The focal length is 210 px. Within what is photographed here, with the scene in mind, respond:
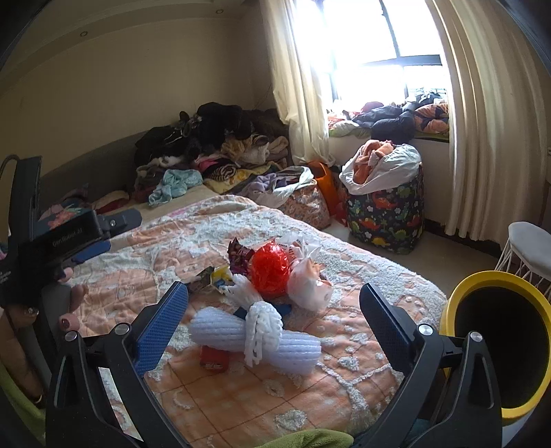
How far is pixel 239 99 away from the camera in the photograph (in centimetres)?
231.1

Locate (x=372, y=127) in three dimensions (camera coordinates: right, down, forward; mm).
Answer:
(705, -704, 1281)

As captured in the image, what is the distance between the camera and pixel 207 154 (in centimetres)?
159.9

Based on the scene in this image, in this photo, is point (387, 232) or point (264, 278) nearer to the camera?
point (264, 278)

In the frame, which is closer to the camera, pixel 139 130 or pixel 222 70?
pixel 139 130

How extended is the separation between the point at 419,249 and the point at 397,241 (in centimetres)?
20.6

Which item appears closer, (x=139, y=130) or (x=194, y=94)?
(x=139, y=130)

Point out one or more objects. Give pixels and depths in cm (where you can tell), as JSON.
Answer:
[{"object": "small red packet", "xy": [214, 358], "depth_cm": 19.8}, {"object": "clear plastic bag", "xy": [308, 281]}, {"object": "yellow-rimmed black bin", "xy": [499, 348]}, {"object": "red mesh ball", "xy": [269, 272]}, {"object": "dinosaur-print hamper", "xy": [386, 214], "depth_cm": 103.2}]

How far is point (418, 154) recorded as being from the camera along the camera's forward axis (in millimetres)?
951

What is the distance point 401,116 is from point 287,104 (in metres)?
1.092

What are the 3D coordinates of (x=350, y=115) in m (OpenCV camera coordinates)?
(0.730, -1.062, 1.738)

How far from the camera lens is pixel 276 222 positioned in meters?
0.561

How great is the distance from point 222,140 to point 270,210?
4.047 feet

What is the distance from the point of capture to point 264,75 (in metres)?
1.960

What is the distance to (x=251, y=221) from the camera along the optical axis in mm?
595

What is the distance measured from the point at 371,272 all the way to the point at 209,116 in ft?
5.766

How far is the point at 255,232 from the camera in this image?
0.514 metres

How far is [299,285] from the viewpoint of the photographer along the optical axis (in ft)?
0.821
